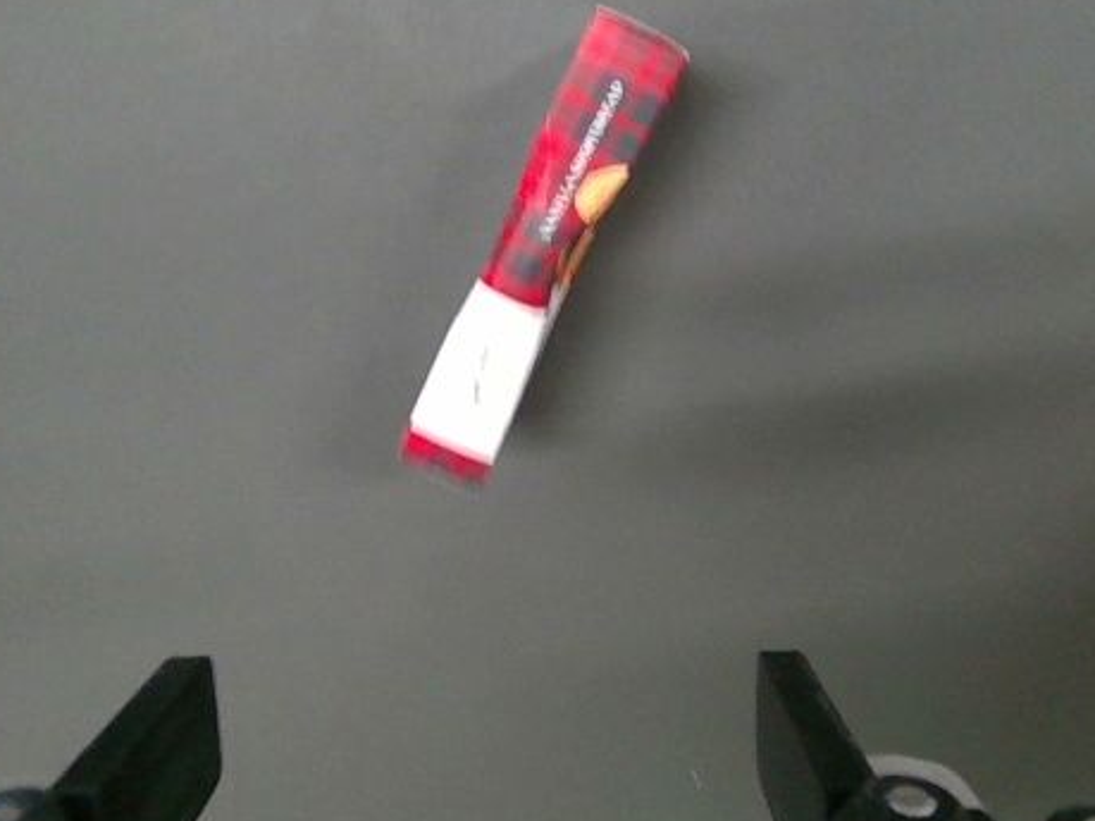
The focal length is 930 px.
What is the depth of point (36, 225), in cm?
50.3
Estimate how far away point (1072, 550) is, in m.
0.511
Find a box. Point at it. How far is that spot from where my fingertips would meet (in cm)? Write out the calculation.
Where the fingertips would meet: pixel (479, 660), depth ≈ 16.3 cm
Box: pixel (547, 244), depth ≈ 37.3 cm
Forward = object depth − fingertip depth = 37.3 − 16.3 = 21.0 cm
Right of the fingertips ≈ 1.2 cm
Down from the fingertips ≈ -10.0 cm
Distance = √(forward² + right² + down²) = √(21.0² + 1.2² + (-10.0)²) = 23.3 cm
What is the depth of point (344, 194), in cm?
48.5
